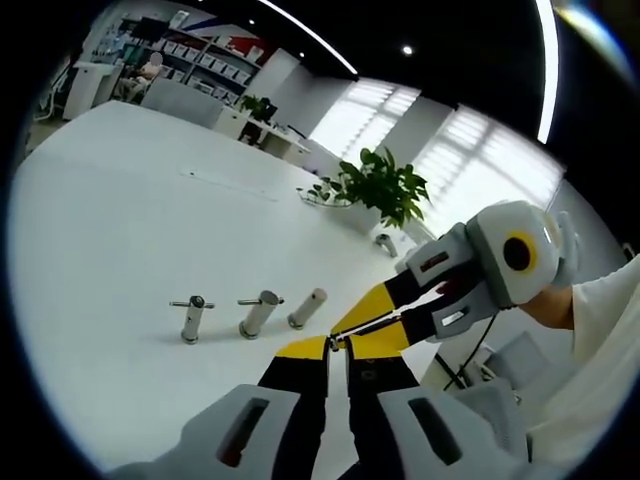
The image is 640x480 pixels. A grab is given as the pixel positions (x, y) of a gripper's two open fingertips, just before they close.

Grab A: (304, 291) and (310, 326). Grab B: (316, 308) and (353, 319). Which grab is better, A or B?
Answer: A

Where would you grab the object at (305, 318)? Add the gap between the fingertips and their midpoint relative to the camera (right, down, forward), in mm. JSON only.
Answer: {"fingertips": [[293, 303], [320, 312]], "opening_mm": 41, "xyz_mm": [-34, 82, 263]}

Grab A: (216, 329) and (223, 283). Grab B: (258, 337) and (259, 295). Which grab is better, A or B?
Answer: B

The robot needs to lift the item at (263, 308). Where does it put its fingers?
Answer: [[256, 295], [262, 336]]

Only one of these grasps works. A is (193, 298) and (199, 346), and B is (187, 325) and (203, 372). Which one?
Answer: A

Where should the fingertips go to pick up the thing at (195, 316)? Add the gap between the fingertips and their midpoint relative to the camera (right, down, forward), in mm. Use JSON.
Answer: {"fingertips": [[153, 314], [223, 323]], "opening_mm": 69, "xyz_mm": [-127, 66, 145]}

